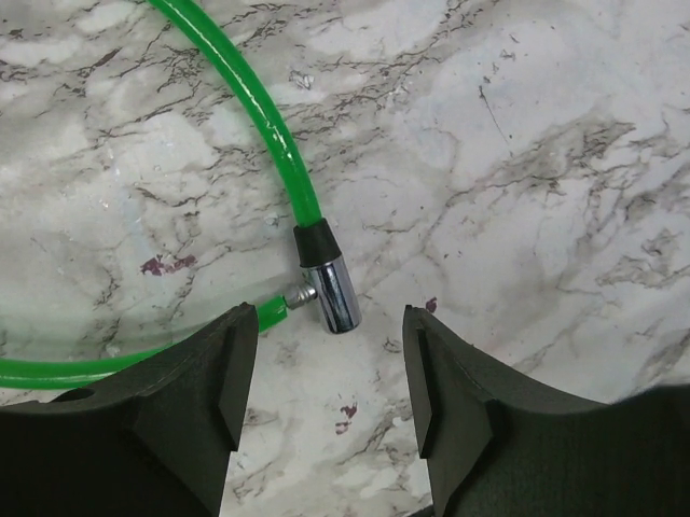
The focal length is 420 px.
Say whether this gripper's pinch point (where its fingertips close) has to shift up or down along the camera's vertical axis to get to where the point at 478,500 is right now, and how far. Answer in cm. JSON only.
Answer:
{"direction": "down", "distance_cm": 2.3}

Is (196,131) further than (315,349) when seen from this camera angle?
No

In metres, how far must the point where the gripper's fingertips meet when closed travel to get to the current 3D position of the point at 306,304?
0.08

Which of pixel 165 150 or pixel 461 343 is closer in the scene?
pixel 461 343

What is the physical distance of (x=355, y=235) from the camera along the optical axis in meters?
0.23

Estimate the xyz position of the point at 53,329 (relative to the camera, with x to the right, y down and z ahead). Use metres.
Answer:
(-0.139, 0.031, 0.197)

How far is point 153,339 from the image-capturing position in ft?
0.69

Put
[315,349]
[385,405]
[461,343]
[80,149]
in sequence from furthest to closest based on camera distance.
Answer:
[385,405]
[315,349]
[80,149]
[461,343]

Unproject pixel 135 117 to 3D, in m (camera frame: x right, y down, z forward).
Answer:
(-0.096, -0.065, 0.188)

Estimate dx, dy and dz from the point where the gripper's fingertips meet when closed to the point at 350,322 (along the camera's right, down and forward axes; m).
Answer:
(0.008, 0.011, 0.067)

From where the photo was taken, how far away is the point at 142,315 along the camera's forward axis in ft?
0.68

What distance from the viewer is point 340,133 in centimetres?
21.4

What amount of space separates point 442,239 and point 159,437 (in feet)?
0.64

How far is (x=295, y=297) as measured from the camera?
8.18 inches

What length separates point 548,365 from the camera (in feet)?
0.94

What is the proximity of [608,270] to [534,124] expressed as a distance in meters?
0.12

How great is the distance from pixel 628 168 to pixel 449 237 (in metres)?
0.13

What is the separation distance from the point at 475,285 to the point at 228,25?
19.1cm

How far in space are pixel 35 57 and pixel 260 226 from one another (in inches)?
4.55

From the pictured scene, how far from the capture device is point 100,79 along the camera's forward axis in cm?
18.1

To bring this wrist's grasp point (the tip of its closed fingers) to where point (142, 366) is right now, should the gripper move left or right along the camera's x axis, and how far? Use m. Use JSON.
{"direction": "left", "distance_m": 0.038}

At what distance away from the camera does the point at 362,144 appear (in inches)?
8.60

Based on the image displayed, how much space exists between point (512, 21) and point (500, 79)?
3.0 cm

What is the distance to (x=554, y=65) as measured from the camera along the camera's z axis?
0.782 ft

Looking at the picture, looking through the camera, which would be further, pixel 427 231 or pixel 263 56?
pixel 427 231

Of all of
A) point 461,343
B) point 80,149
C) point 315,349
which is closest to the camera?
point 461,343

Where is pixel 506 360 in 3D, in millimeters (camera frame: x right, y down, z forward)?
(103, 63, 275)
